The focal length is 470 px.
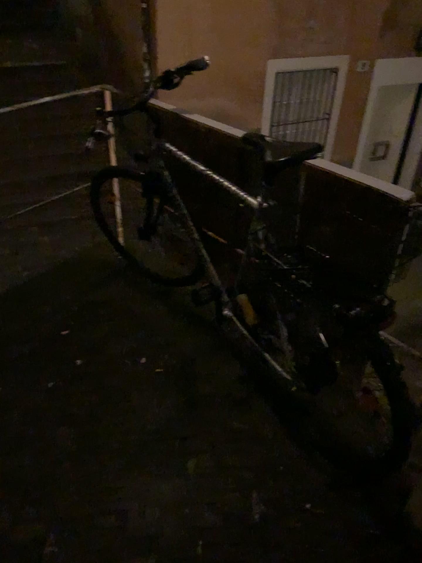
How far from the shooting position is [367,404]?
145cm

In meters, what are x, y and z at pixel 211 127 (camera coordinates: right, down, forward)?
(0.00, -0.59, 1.86)

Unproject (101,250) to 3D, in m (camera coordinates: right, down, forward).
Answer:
(-0.64, -0.14, 2.73)

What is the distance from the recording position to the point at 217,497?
150cm

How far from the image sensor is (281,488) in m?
1.53

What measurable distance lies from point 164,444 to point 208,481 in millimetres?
210

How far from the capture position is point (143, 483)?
1.52 m

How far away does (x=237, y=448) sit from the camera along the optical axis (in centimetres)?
165

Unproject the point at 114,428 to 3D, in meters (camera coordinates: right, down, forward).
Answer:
(-0.35, 0.56, 1.71)

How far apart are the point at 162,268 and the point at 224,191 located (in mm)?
641

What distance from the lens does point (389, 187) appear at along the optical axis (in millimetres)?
1351

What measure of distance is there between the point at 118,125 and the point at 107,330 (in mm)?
904

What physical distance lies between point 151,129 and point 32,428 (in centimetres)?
119

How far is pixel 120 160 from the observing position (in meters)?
2.05

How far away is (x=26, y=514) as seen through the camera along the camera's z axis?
142 cm

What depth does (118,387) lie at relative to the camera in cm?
187
